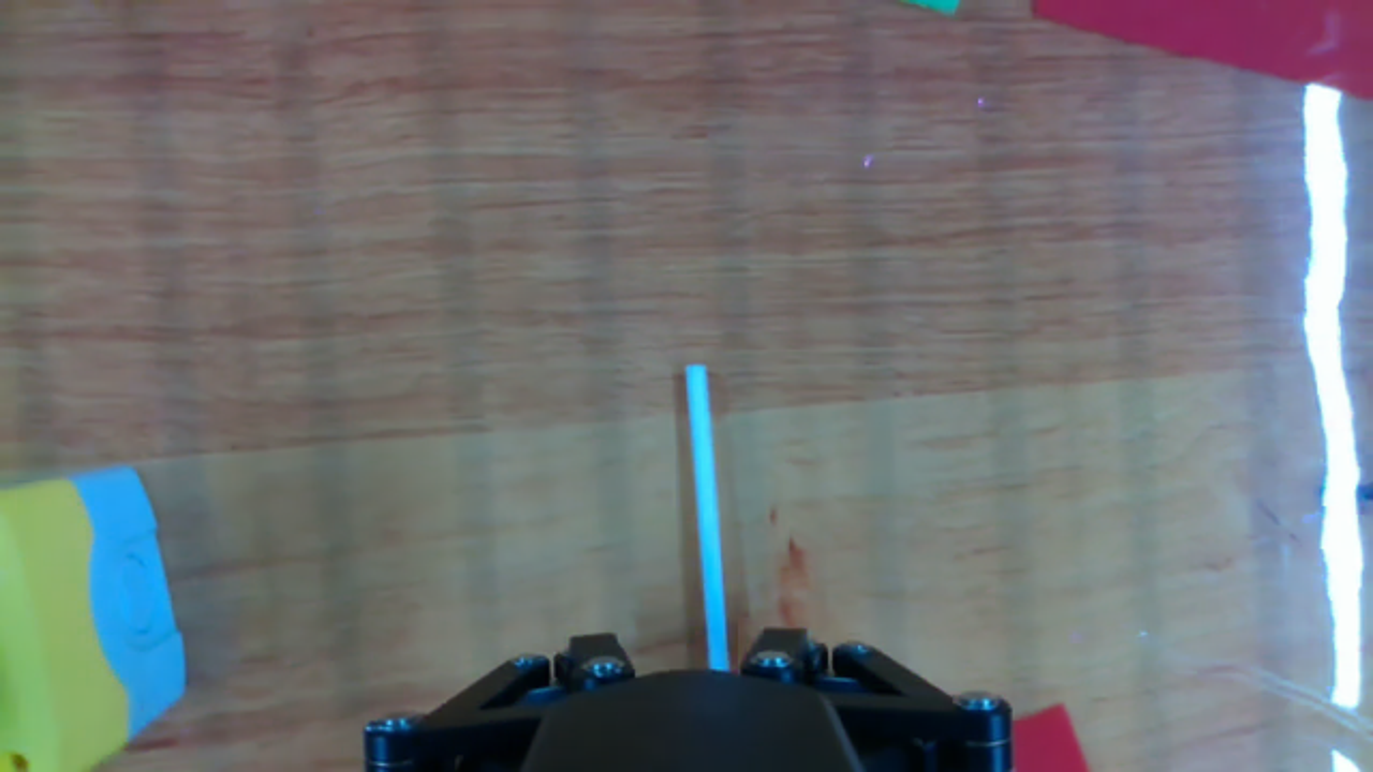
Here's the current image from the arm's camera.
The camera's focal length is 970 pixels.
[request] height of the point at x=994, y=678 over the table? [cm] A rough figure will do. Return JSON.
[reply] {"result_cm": 0}
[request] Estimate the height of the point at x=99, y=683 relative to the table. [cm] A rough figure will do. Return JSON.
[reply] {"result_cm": 5}
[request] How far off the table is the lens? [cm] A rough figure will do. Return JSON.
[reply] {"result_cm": 28}
